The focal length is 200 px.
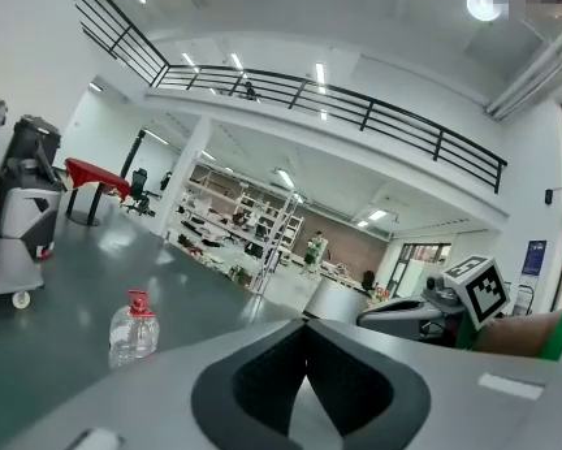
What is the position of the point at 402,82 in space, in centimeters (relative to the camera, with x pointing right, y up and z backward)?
(223.5, 275.6, -281.5)

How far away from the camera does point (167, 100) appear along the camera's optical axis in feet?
12.097

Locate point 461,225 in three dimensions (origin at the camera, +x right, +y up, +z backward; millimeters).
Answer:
(3601, -9, -2997)

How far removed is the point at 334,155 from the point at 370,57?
101.90 inches

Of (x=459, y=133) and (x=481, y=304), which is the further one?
(x=459, y=133)

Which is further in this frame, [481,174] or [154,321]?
[481,174]

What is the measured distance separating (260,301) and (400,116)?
3.718 metres

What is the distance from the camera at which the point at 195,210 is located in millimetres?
3333

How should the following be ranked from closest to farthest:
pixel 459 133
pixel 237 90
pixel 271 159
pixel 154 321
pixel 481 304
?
1. pixel 481 304
2. pixel 154 321
3. pixel 459 133
4. pixel 237 90
5. pixel 271 159

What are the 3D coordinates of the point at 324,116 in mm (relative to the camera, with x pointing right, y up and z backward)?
(700, 1845, -3007)

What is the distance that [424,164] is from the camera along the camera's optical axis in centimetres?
225.5

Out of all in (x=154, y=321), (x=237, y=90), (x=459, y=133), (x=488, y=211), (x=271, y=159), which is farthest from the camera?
(x=271, y=159)

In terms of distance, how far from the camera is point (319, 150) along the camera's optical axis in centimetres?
276.8

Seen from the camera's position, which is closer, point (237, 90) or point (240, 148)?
point (237, 90)

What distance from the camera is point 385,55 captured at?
2757 mm

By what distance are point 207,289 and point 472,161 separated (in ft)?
14.997

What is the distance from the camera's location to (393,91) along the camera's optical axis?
2846 millimetres

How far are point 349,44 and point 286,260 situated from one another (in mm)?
6033

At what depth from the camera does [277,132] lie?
2.937 meters

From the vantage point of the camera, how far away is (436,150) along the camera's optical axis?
8.057ft

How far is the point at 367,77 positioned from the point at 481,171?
106.85 inches

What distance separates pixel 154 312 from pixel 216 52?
27.220ft

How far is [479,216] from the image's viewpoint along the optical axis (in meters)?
2.061
